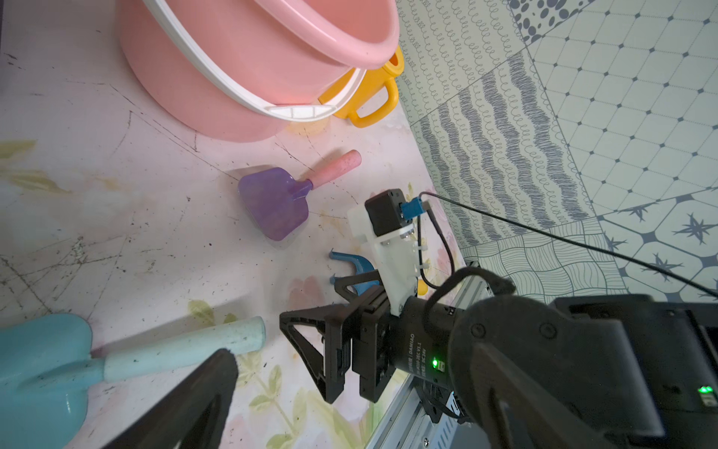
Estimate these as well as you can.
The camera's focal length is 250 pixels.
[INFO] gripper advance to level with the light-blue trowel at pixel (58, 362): 1.5 in
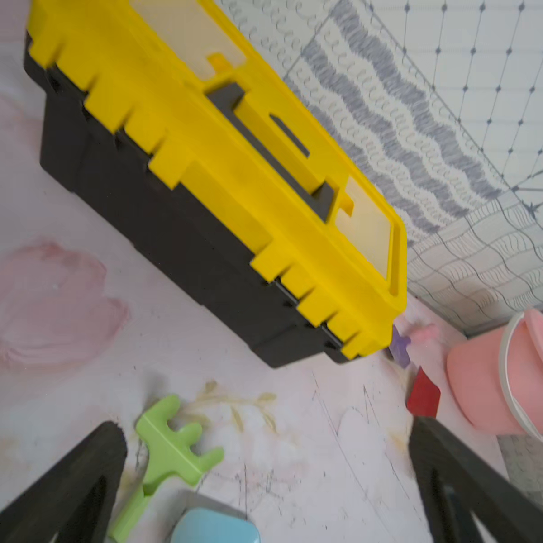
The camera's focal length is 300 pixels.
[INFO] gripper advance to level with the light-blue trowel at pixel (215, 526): 2.7 in
